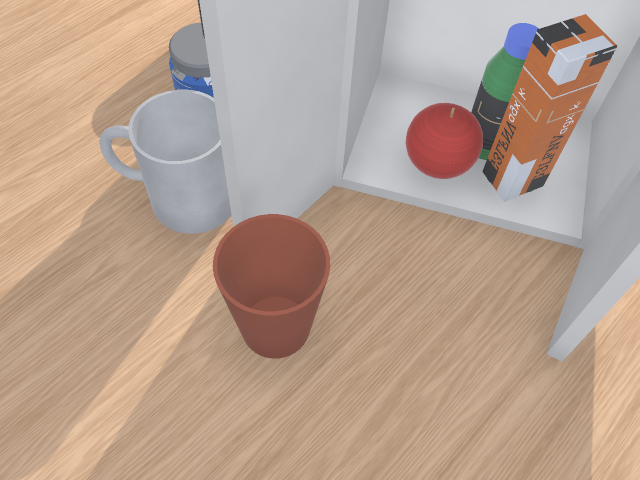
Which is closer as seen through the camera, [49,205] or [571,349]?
[571,349]

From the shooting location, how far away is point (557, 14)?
1.925 ft

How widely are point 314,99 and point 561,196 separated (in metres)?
0.27

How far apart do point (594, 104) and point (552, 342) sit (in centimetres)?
26.4

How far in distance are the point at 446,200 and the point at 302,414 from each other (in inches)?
9.51

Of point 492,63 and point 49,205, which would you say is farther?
point 49,205

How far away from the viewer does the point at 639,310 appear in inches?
22.55

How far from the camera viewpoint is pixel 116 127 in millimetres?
551

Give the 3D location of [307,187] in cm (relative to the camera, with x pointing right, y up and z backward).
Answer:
(-1.1, 4.7, -58.7)

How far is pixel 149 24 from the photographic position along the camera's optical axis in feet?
2.47

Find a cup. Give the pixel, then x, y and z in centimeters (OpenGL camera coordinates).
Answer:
(272, 281), at (-4.0, -3.5, -54.7)

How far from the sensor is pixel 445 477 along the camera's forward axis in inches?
19.37

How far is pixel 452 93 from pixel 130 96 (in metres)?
0.34

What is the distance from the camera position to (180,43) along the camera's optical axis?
0.57 m

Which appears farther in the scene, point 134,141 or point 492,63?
point 492,63

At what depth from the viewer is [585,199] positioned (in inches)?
24.32

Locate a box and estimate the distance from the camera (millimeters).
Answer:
[547,104], 506 millimeters

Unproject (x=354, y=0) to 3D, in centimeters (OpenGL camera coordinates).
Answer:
(2.4, 16.7, -45.4)

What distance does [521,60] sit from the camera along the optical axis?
546mm
